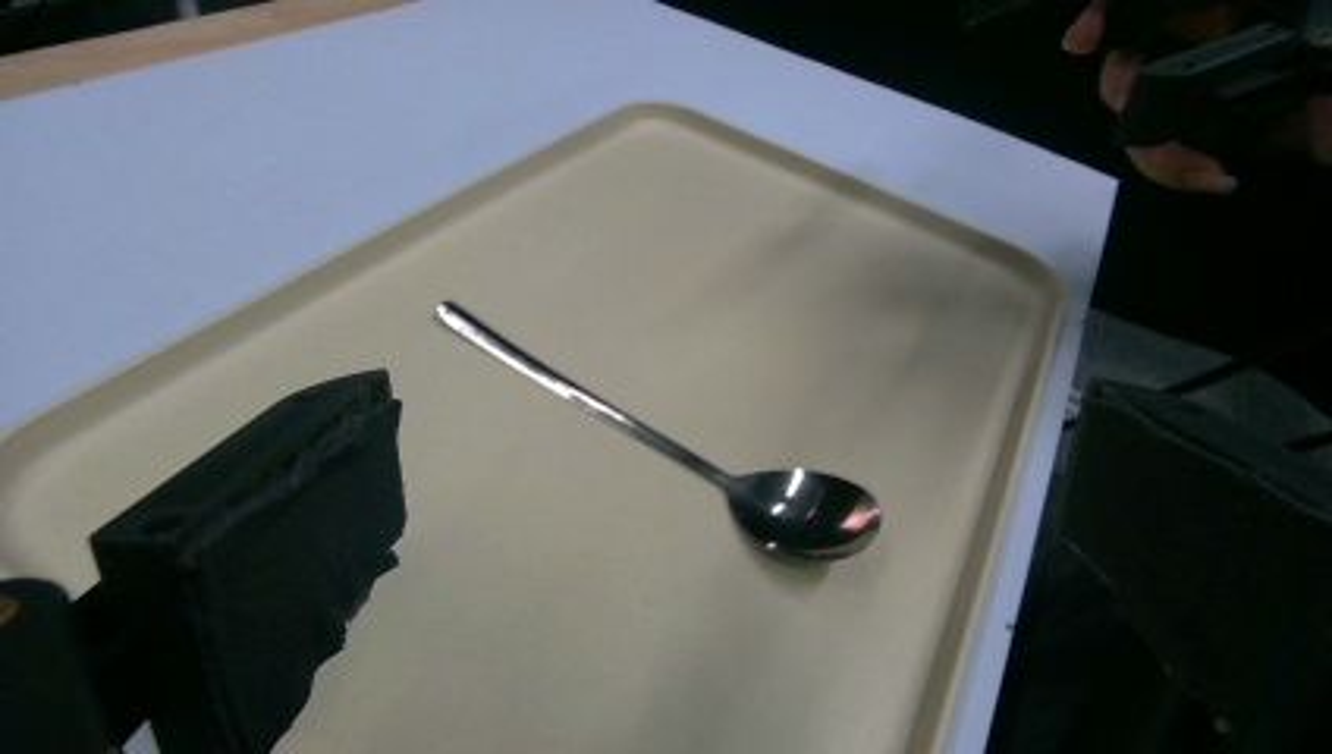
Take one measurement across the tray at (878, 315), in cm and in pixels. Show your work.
Actual size ~ 34.2 cm
Edges: (17, 430), (1022, 430)
Size in the image = 1022 - 17 = 1005 px
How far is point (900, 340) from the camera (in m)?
0.311
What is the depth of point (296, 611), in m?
0.067
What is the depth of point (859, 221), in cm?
38.1
